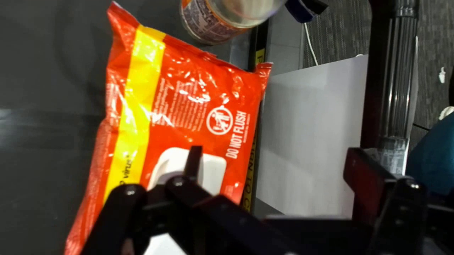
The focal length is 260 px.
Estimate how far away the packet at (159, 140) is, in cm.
21.9
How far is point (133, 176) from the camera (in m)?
0.193
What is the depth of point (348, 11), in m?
1.248
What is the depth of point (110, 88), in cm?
19.2
